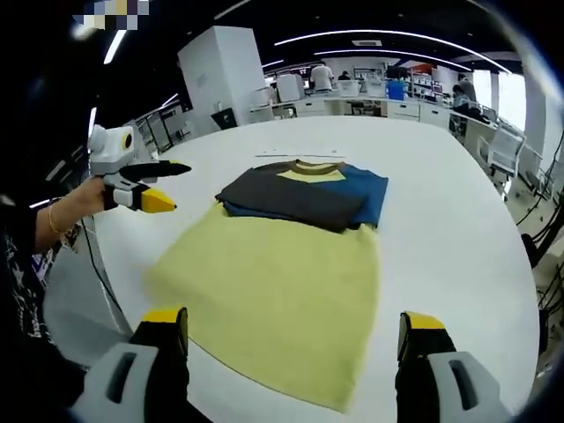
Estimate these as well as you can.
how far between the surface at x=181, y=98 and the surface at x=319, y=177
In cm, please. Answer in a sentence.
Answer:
The estimated distance from the surface at x=319, y=177 to the surface at x=181, y=98 is 364.6 cm.
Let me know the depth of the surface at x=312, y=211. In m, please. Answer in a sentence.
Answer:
Measured from the camera, the surface at x=312, y=211 is 0.297 m away.
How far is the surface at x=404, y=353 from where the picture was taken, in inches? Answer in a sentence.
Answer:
Seen from the camera, the surface at x=404, y=353 lies at a depth of 2.5 in.
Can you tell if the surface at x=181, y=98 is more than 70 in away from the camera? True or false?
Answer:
True.
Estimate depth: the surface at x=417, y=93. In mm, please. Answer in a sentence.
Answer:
In camera coordinates, the surface at x=417, y=93 has a depth of 3906 mm.
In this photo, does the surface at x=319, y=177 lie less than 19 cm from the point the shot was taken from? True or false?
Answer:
False.
